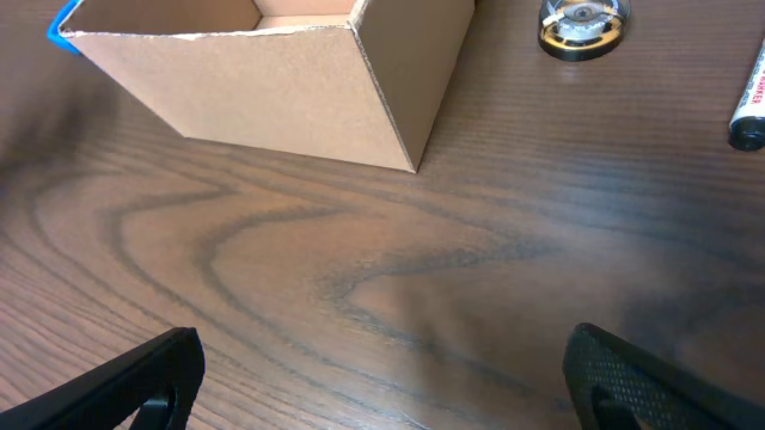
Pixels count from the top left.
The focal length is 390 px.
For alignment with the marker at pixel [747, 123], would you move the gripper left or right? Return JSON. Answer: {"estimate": "right"}
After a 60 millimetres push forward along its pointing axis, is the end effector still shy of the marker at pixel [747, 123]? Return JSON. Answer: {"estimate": true}
